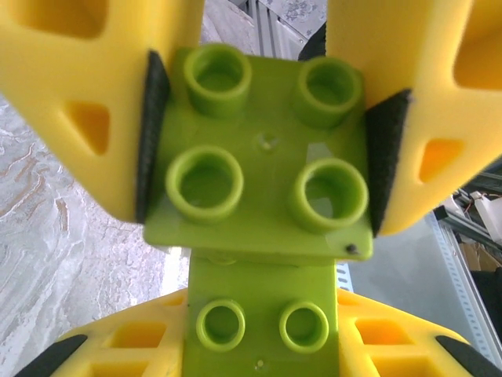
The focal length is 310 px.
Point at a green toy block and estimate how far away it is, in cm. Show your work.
Location: (262, 318)
Opposite edges: (188, 313), (335, 313)
Span in the image = 335 - 188 = 147 px
Actual span ~ 2.8 cm
Depth = focal length * actual span / span in the image = 310 * 2.8 / 147 = 5.9 cm
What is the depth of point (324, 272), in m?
0.06
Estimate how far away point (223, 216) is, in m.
0.04
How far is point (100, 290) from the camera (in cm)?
20.7
